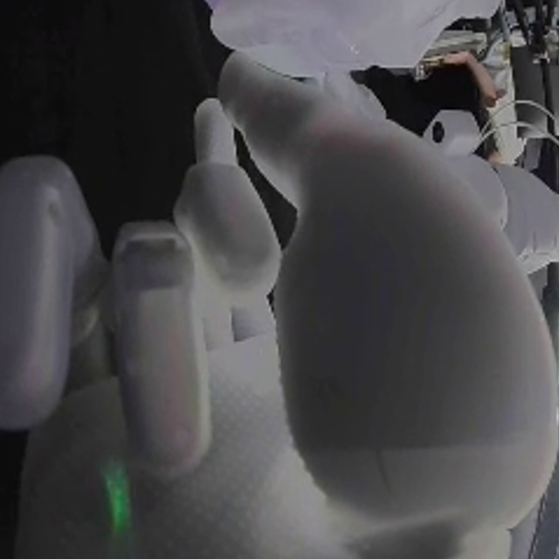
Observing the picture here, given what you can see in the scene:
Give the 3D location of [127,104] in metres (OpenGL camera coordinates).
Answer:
(-0.326, 0.283, -0.571)

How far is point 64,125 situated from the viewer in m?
0.461

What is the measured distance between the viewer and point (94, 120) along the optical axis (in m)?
0.513

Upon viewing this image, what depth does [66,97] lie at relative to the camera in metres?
0.453

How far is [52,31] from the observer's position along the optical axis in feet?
1.310

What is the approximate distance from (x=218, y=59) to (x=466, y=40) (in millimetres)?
1219

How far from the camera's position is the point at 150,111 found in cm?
62.6

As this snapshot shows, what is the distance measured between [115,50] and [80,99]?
0.407 feet

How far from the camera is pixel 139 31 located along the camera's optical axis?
1.854ft

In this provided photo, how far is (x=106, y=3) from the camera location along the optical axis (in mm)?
480

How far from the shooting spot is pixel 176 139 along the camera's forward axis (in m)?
0.702

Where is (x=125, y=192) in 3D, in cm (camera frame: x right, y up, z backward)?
(-32.1, 13.2, -59.5)

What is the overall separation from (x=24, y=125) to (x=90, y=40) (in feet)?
0.639

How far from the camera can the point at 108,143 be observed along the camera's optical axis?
0.549 meters

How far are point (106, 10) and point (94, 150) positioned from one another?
24.2 cm

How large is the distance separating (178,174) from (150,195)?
0.308 ft

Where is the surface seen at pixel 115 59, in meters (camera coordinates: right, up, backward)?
(-0.347, 0.348, -0.529)
